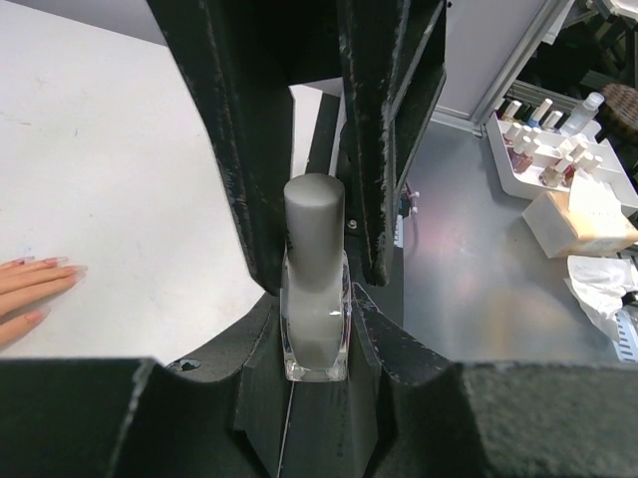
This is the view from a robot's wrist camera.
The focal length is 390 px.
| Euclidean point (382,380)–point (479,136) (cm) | 85.7 |
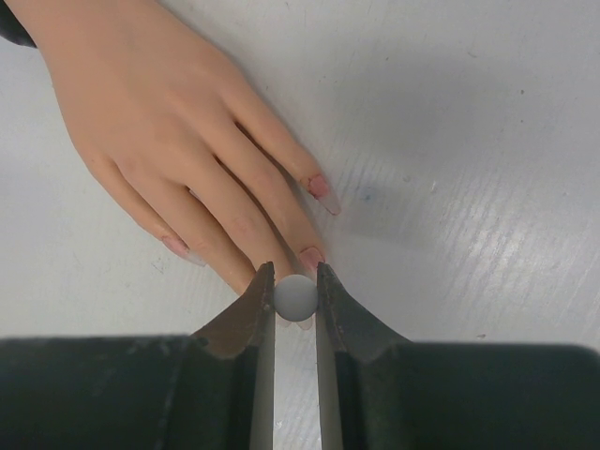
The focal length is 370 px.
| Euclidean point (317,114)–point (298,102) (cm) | 1.1 |
